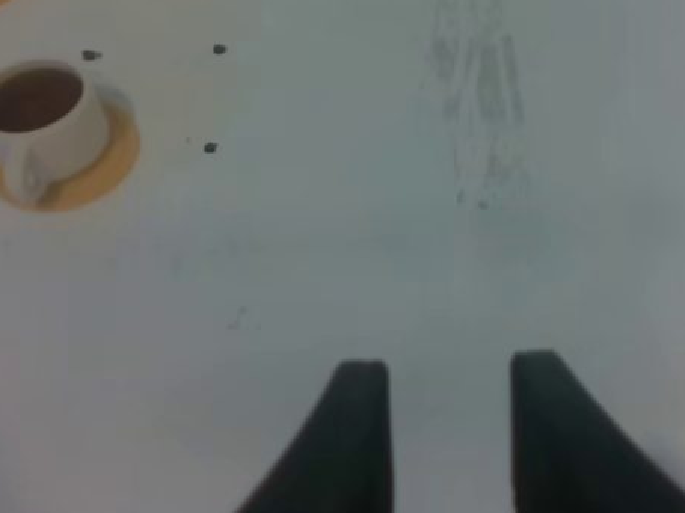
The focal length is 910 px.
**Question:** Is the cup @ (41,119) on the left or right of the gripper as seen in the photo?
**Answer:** left

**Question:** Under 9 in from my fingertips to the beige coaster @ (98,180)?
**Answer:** no

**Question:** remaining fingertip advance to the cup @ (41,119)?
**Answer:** around 12.6 in

